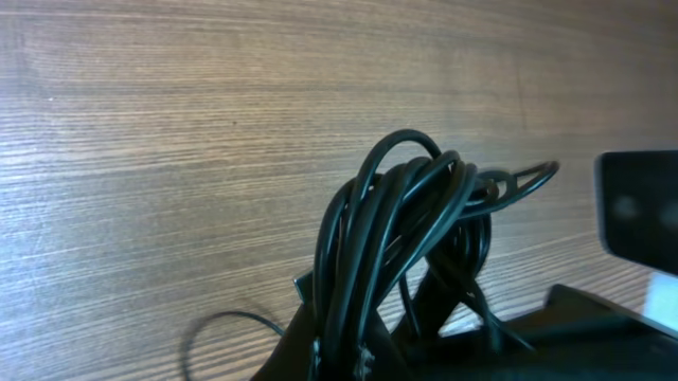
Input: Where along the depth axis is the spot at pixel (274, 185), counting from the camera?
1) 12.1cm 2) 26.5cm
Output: 2) 26.5cm
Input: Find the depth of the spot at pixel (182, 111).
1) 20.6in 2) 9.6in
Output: 2) 9.6in
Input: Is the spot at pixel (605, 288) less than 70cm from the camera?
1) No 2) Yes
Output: 2) Yes
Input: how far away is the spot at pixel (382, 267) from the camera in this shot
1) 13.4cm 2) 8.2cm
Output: 2) 8.2cm
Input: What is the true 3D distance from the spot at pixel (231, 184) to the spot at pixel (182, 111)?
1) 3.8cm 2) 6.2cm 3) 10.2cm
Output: 2) 6.2cm
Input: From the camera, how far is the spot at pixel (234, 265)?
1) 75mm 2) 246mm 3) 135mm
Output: 2) 246mm
